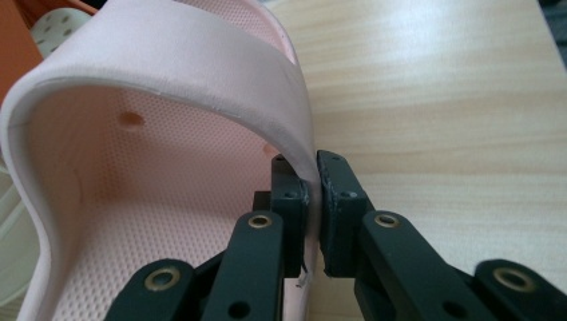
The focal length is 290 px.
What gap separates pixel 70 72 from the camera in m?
0.072

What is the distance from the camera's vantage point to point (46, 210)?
0.321 ft

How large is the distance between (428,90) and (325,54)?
3.25 inches

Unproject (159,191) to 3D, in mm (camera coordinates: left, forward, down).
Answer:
(68, 162, 18)

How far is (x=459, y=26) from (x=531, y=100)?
7.2cm

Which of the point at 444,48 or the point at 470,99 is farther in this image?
the point at 444,48

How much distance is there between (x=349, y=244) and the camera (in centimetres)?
7.8

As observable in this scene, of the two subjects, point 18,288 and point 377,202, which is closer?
point 377,202

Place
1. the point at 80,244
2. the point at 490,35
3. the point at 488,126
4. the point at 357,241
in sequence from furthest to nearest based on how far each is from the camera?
1. the point at 490,35
2. the point at 488,126
3. the point at 80,244
4. the point at 357,241

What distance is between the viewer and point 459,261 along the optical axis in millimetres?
133

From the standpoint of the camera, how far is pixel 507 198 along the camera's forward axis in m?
0.139

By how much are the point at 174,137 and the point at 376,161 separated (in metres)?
0.118

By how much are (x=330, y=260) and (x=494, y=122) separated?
0.449 ft

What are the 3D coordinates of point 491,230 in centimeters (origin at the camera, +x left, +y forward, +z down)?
(-9.8, 13.5, 3.3)

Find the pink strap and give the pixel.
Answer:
[201,60]

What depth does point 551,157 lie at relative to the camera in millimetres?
140

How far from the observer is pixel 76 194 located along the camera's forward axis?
0.123m

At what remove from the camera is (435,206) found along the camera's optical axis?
0.485 ft
